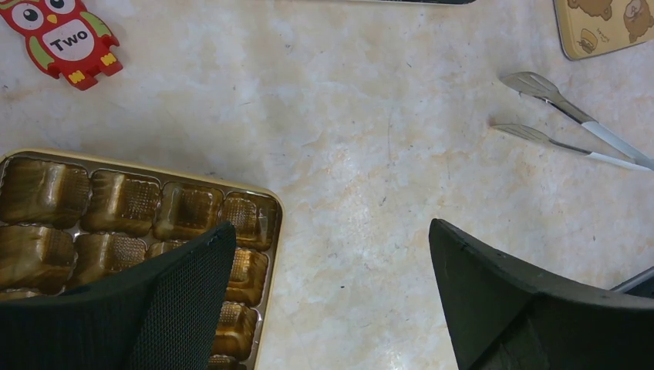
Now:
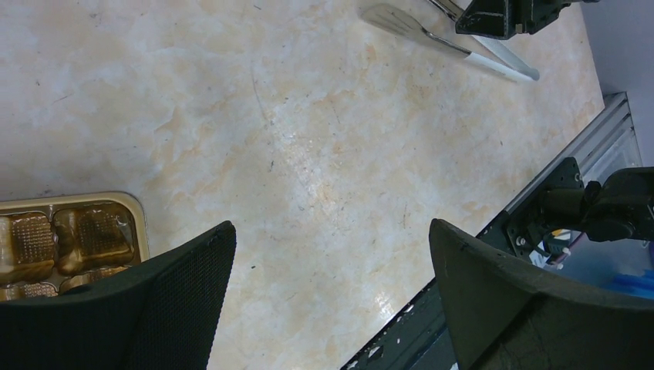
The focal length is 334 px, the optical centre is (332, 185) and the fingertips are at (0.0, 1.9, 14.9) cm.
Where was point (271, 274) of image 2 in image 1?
[355, 298]
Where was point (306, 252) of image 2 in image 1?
[390, 288]
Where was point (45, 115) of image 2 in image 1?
[231, 113]
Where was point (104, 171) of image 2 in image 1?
[256, 168]
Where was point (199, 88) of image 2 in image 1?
[345, 119]
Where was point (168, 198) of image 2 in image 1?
[294, 205]
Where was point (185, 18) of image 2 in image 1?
[351, 62]
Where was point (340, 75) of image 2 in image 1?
[461, 137]
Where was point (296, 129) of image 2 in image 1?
[412, 174]
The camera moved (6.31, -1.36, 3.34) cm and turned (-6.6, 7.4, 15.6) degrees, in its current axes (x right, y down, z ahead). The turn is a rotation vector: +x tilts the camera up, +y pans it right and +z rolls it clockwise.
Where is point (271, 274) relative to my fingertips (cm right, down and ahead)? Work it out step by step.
Same point in image 1: (355, 298)
Lens distortion: small
Corrected for the turn = (355, 298) rotated by (6.6, -7.4, -15.6) degrees = (336, 252)
Parallax in x = 336 - 271 = 65 px
Pixels from centre = 336 - 332 = 4 px
Depth = (focal length × move right - pixels from centre × move ahead) / parallax = (334 × 6.31 - 4 × 3.34) / 65 = (2107.54 - 13.36) / 65 = 2094.18 / 65 = 32.2 cm
Right of the camera = (x - centre x) × depth / focal length = (271 - 332) × 32.2 / 334 = -5.9 cm
Down from the camera = (y - centre y) × depth / focal length = (274 - 185) × 32.2 / 334 = 8.6 cm
Offset = (right, down, depth) - fingertips = (-5.9, 8.6, 32.2) - (0.0, 1.9, 14.9) = (-5.9, 6.7, 17.3) cm
Between the fingers? no
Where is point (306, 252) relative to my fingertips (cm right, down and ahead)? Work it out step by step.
Same point in image 1: (390, 288)
Lens distortion: small
Corrected for the turn = (390, 288) rotated by (6.6, -7.4, -15.6) degrees = (365, 233)
Parallax in x = 365 - 306 = 59 px
Pixels from centre = 365 - 332 = 33 px
Depth = (focal length × move right - pixels from centre × move ahead) / parallax = (334 × 6.31 - 33 × 3.34) / 59 = (2107.54 - 110.22) / 59 = 1997.32 / 59 = 33.9 cm
Right of the camera = (x - centre x) × depth / focal length = (306 - 332) × 33.9 / 334 = -2.6 cm
Down from the camera = (y - centre y) × depth / focal length = (252 - 185) × 33.9 / 334 = 6.8 cm
Offset = (right, down, depth) - fingertips = (-2.6, 6.8, 33.9) - (0.0, 1.9, 14.9) = (-2.6, 4.9, 19.0) cm
Between the fingers? no
